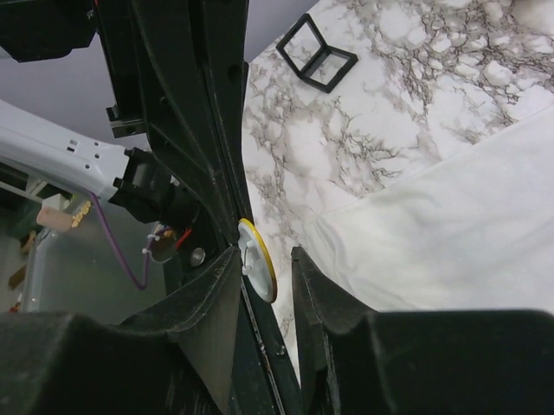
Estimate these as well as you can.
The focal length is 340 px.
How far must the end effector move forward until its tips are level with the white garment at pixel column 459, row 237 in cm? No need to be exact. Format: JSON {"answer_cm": 11}
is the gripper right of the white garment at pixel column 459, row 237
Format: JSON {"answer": false}
